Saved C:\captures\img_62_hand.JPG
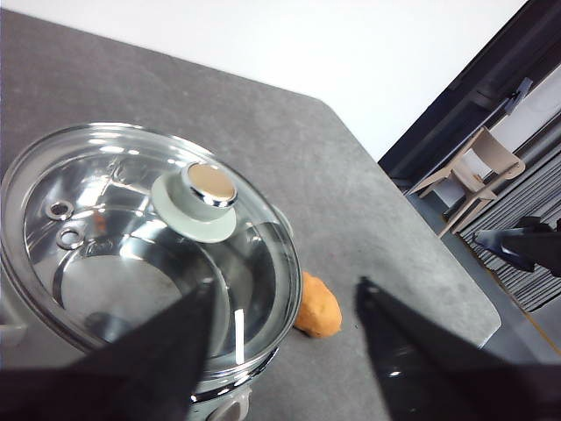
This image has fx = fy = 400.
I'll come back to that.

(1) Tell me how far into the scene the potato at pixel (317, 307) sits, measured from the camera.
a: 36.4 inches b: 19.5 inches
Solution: b: 19.5 inches
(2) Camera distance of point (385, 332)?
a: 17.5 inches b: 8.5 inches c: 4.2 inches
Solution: c: 4.2 inches
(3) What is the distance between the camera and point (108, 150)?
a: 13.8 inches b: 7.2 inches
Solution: a: 13.8 inches
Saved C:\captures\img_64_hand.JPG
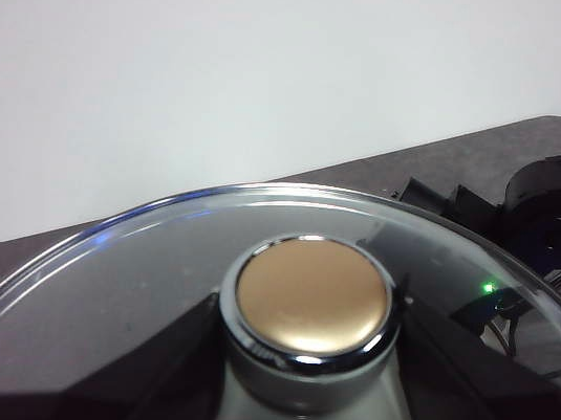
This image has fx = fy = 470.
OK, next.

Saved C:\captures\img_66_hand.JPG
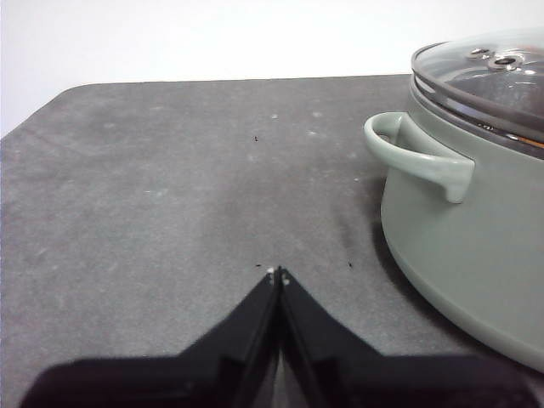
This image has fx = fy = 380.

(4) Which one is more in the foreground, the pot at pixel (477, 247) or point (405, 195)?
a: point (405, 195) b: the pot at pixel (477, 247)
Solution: b: the pot at pixel (477, 247)
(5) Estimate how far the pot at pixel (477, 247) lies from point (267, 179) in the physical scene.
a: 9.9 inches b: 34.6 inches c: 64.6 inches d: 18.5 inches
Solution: a: 9.9 inches
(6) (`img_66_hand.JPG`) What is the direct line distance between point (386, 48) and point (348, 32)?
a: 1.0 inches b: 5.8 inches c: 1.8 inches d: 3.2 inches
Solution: d: 3.2 inches
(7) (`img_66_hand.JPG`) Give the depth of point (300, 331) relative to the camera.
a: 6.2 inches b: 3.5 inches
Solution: b: 3.5 inches
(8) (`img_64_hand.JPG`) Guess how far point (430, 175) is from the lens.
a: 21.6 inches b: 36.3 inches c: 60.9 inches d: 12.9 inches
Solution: b: 36.3 inches
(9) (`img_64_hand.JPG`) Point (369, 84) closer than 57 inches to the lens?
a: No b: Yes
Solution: b: Yes
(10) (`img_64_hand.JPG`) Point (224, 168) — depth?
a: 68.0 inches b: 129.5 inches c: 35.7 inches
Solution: c: 35.7 inches
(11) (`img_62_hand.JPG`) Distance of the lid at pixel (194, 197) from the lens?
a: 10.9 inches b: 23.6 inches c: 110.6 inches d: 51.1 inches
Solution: a: 10.9 inches
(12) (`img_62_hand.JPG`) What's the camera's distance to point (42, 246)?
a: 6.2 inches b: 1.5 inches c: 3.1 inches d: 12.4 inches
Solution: d: 12.4 inches
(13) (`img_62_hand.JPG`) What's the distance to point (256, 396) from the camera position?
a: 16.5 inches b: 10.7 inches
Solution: a: 16.5 inches
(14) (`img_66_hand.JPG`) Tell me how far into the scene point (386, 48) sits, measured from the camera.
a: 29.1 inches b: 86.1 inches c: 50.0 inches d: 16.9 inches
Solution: a: 29.1 inches
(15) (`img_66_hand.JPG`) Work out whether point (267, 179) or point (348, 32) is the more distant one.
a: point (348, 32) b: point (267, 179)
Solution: a: point (348, 32)
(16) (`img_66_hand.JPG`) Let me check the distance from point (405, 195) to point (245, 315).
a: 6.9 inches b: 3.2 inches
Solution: a: 6.9 inches
